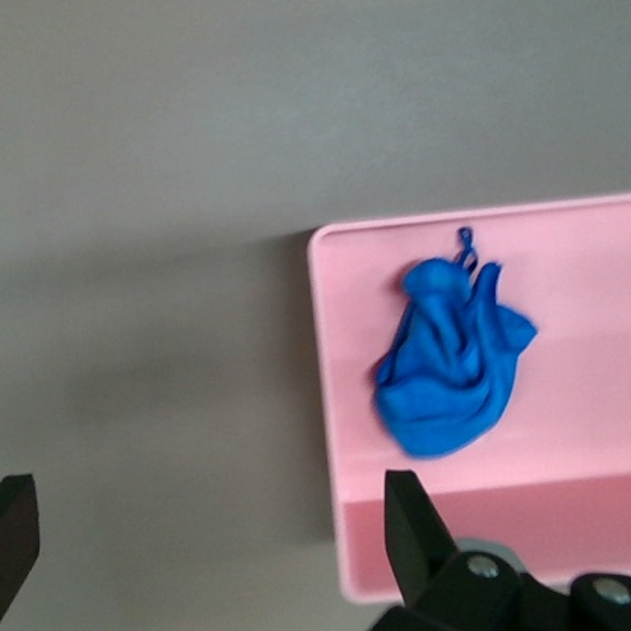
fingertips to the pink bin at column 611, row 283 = 39.0 cm.
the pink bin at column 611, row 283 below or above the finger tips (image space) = Above.
